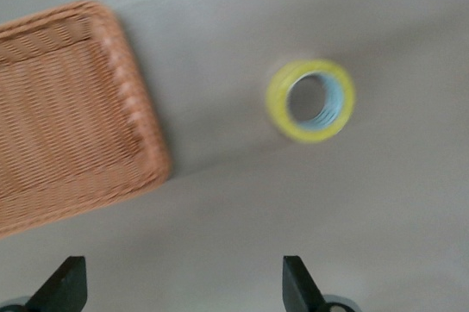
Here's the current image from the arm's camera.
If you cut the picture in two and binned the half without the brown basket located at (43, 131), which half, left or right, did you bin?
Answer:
right
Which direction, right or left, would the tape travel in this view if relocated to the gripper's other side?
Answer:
left
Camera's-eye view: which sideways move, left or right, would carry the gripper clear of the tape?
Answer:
left
